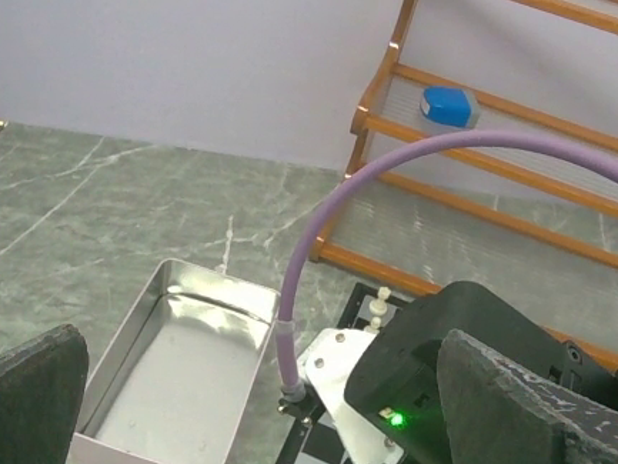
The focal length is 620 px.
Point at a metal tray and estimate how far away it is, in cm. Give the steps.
Location: (174, 373)
Edge pixels: (103, 356), (246, 402)
Span in pixels = √((246 - 103)² + (402 - 356)²) = 150 px
Actual span ≈ 12.4 cm
Depth = focal length · actual span / span in pixels = 620 · 12.4 / 150 = 51.3 cm
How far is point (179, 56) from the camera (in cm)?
69.0
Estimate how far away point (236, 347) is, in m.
0.562
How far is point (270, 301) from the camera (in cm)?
56.3
